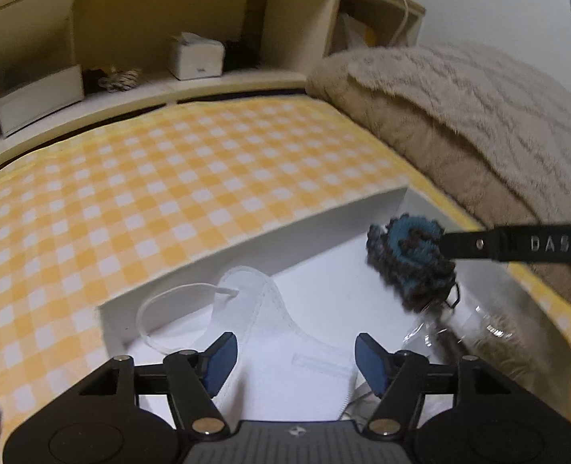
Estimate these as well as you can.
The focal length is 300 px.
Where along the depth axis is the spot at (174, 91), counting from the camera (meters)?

0.471 meters.

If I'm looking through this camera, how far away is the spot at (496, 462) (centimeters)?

3.4 centimeters.

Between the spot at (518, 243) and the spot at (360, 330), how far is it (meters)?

0.144 meters.

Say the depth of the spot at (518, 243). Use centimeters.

11.9 centimeters.

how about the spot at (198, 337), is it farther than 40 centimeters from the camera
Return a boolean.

False

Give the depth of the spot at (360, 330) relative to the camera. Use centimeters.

22.7 centimeters.

